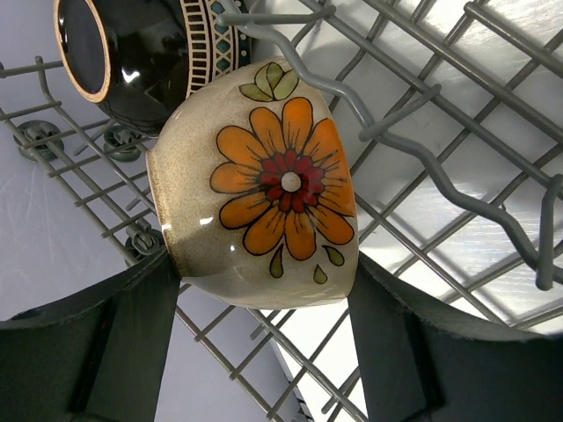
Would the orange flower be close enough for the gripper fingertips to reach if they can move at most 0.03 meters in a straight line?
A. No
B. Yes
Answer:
A
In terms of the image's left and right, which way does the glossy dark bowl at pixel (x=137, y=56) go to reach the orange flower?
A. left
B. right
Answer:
B
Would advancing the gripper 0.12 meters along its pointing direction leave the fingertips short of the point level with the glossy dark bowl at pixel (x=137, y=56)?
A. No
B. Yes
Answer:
A
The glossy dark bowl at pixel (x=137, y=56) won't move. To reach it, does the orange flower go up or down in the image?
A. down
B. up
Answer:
B
